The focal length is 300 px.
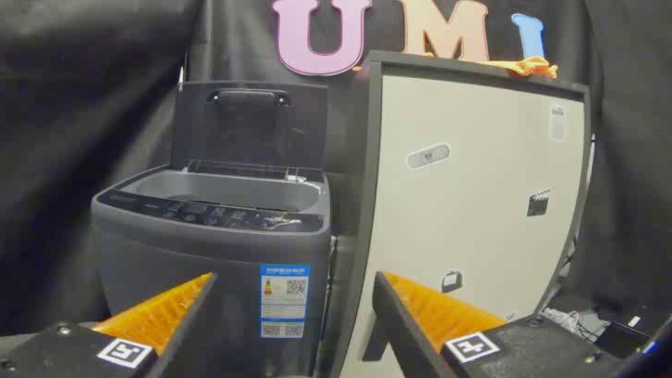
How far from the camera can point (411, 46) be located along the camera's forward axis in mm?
781

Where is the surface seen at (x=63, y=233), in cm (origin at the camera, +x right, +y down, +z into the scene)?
(-57.9, 13.8, 45.8)

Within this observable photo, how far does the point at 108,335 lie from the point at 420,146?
34.4 cm

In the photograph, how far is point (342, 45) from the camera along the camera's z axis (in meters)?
0.792

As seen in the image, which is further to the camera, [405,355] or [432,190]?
[432,190]

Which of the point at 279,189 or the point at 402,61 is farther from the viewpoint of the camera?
the point at 279,189

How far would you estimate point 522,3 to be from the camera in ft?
2.387

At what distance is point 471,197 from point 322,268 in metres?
0.220

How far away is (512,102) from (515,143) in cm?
6.1

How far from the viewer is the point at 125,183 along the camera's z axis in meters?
0.467

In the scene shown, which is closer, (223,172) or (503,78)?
(503,78)

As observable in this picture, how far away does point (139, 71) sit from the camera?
0.567 metres

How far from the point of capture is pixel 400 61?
0.314 metres

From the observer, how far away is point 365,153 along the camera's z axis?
0.343 metres

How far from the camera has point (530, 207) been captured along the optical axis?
37.4 cm

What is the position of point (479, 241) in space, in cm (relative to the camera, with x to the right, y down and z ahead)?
(19.4, 8.7, 37.8)

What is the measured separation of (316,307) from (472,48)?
894 millimetres

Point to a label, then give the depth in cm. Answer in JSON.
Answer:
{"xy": [284, 301], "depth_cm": 39.2}
